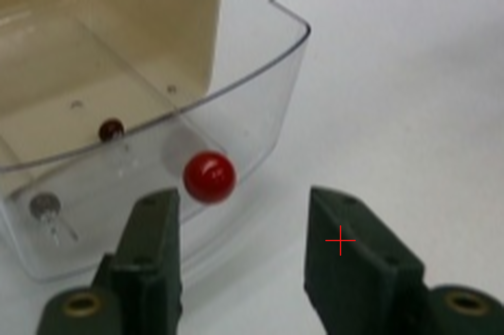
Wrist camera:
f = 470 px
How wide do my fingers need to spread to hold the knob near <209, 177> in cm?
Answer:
1.7 cm
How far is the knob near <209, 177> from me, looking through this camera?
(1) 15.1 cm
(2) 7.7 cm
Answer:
1
